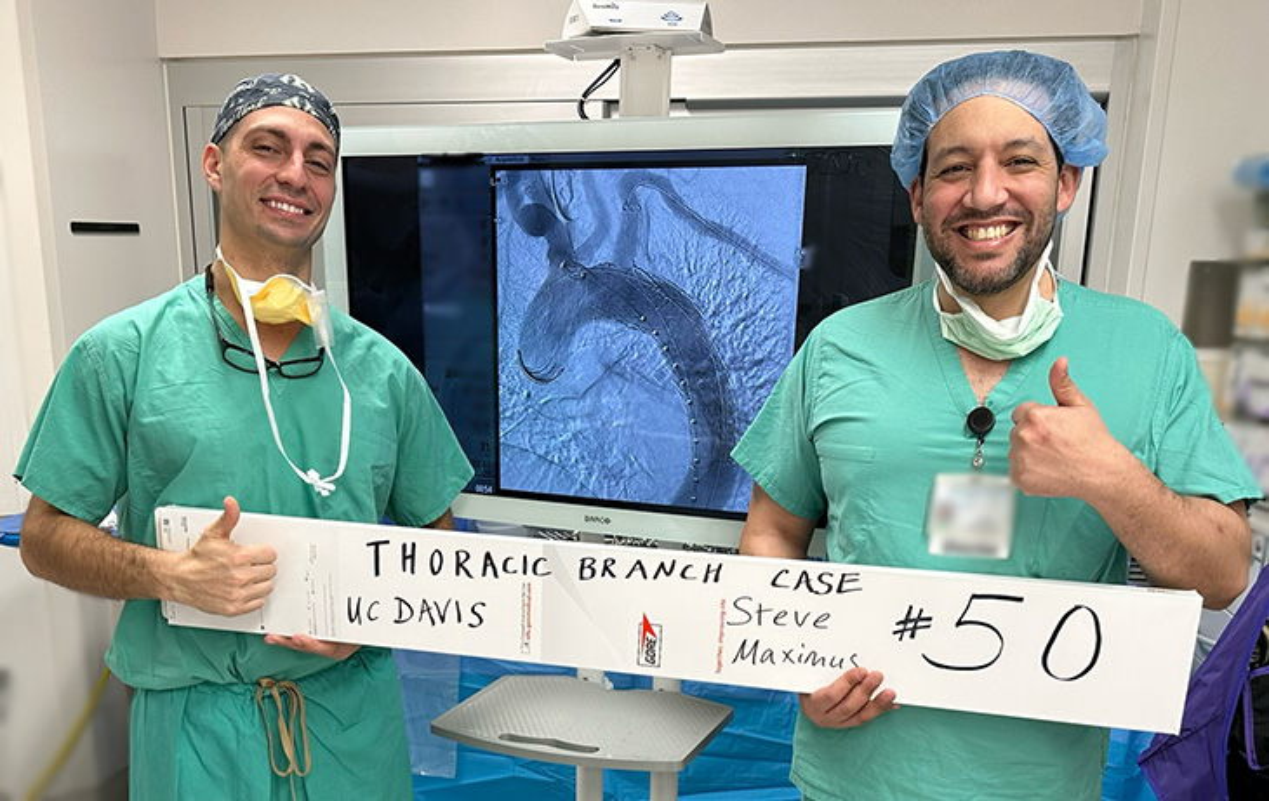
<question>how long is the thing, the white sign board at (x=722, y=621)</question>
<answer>around 1.25 meters</answer>
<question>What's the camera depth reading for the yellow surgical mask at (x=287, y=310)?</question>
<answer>around 1.50 meters</answer>
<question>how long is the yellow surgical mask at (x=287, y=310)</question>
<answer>around 0.36 meters</answer>
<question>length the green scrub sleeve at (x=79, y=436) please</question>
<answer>around 0.24 meters</answer>
